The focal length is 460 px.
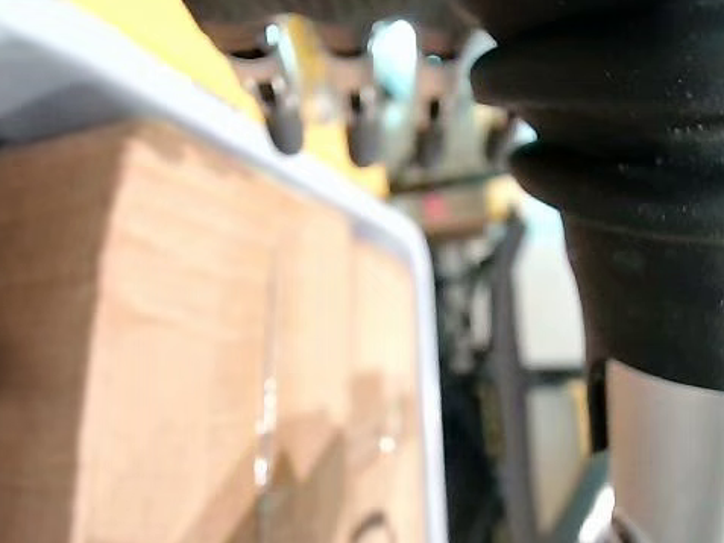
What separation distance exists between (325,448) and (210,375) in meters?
0.096

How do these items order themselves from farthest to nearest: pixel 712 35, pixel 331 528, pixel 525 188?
pixel 331 528 → pixel 525 188 → pixel 712 35

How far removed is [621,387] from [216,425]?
0.140 m

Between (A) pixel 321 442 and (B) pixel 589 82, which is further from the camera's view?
(A) pixel 321 442

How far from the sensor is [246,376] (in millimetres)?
190

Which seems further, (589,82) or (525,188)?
(525,188)

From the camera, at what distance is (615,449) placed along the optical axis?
0.085 metres

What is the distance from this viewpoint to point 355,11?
0.309 ft

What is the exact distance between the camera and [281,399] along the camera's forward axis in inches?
8.34

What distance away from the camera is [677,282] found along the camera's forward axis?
0.062 m

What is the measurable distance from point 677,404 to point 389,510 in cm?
26.0

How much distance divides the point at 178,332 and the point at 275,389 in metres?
0.064

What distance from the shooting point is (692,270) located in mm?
60

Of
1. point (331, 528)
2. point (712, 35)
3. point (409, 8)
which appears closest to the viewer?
point (712, 35)

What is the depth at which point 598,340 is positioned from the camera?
0.258 ft

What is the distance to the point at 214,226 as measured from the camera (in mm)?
179

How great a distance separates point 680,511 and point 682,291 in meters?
0.043

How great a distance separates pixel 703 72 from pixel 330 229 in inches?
9.50

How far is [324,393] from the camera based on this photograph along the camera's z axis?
9.79 inches

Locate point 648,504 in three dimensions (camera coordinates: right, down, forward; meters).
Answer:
(0.051, 0.041, 0.081)

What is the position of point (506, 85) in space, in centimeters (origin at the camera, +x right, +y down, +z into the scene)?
(2.0, -2.6, 6.3)

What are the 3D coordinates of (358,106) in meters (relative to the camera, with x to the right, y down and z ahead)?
(-0.001, -0.054, 0.150)

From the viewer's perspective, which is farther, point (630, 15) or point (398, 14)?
point (398, 14)
